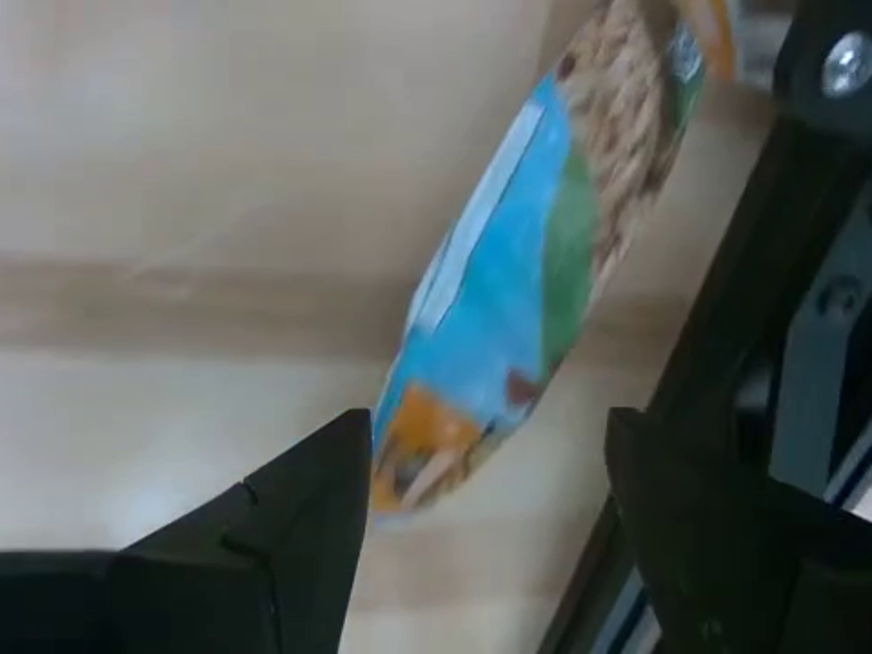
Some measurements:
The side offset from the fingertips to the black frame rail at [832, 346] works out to 90mm to the right.
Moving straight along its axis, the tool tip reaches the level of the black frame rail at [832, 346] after 40mm.
